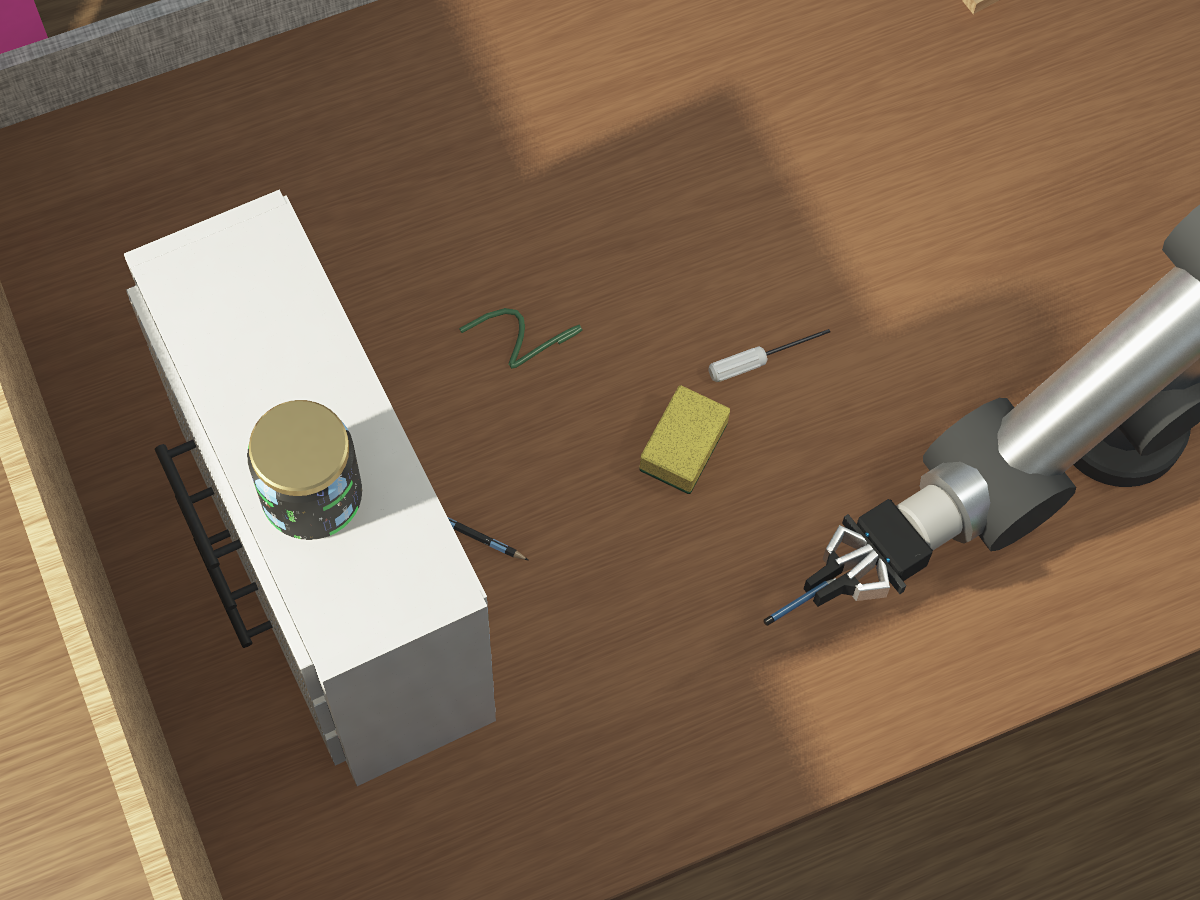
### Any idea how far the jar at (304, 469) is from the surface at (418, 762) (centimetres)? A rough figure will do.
51

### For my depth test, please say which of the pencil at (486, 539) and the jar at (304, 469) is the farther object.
pencil

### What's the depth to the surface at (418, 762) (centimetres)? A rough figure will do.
220

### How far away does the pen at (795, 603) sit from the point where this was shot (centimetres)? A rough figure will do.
215

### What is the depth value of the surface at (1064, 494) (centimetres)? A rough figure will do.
220

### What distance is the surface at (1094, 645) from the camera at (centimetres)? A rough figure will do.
227

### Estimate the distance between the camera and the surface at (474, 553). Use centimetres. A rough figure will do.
229

